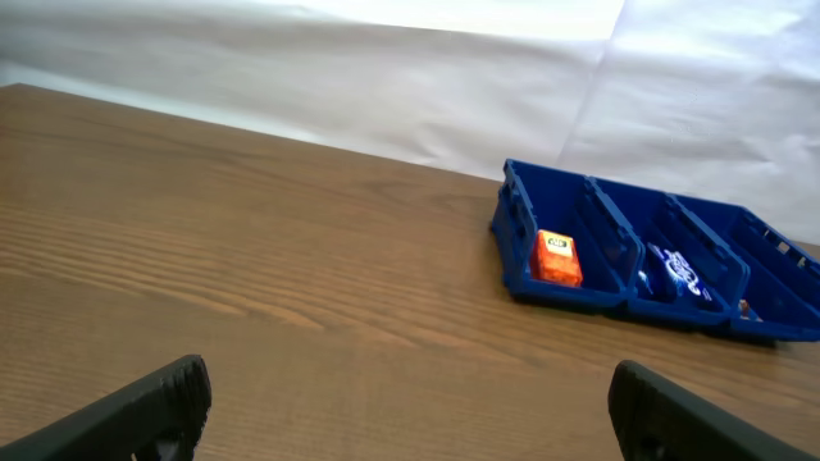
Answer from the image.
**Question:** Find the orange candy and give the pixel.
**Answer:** (556, 256)

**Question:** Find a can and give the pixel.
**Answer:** not in this picture

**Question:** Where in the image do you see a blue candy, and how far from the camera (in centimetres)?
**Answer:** (673, 272), 39 centimeters

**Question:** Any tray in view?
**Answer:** yes

